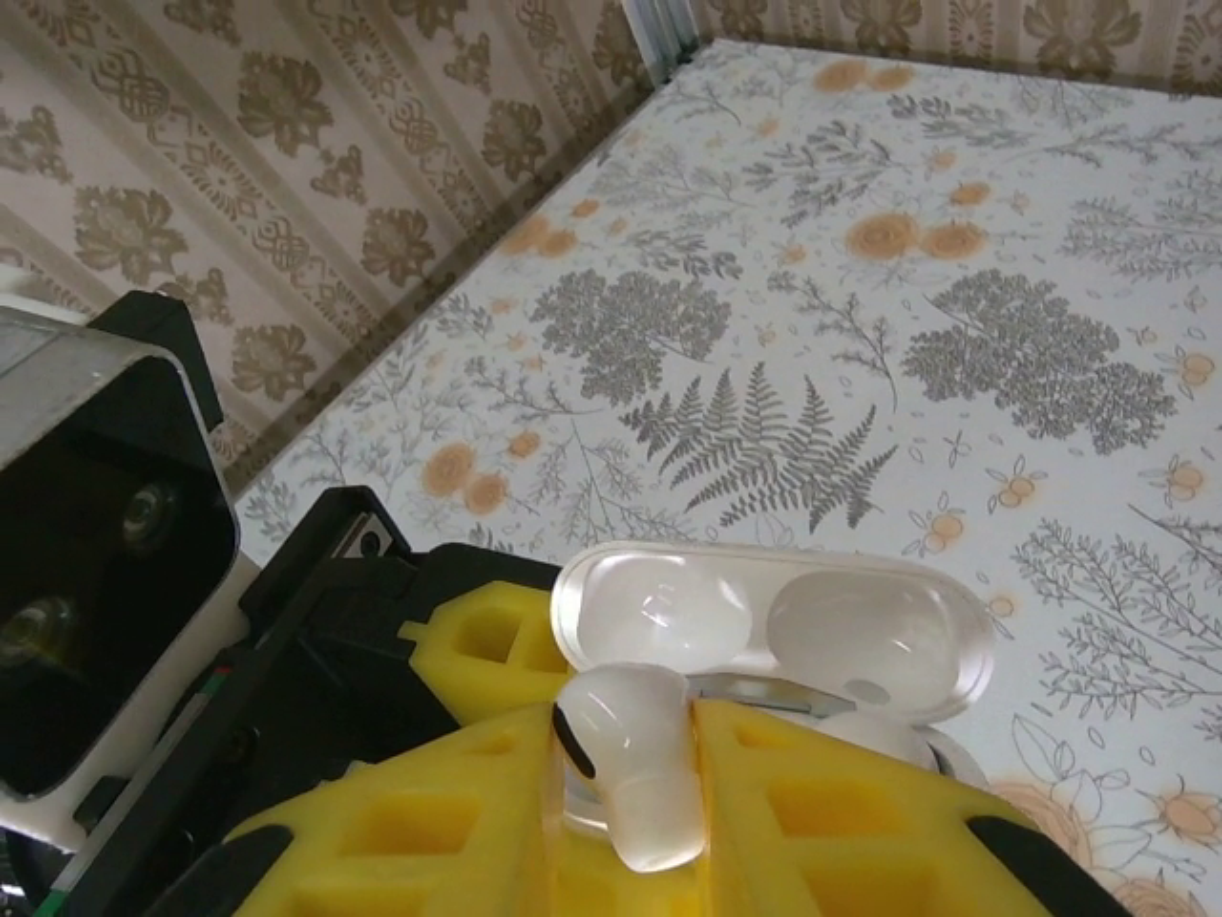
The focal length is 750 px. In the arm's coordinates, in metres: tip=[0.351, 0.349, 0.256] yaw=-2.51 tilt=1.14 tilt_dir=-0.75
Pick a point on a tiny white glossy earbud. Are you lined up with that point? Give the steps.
Tiny white glossy earbud: pixel (871, 730)
Where the gripper would land if it went straight down: (626, 742)
Gap right in the image ≈ 0.029 m
Gap up in the image ≈ 0.000 m
Image right, in the arm's axes = (cos(yaw), sin(yaw)) = (cos(-2.51), sin(-2.51)) = (-0.807, -0.590)
Image up, in the arm's axes = (-sin(yaw), cos(yaw)) = (0.590, -0.807)
Move = gap right · image right + gap up · image up = 0.029 · (-0.807, -0.590) + 0.000 · (0.590, -0.807) = (-0.023, -0.017) m
Goal = tip + move = (0.351, 0.349) + (-0.023, -0.017) = (0.328, 0.332) m
Distance to move = √((-0.023)² + (-0.017)²) = 0.029 m
Lined up (within 0.02 m)? 0.029 ≥ 0.02, so no
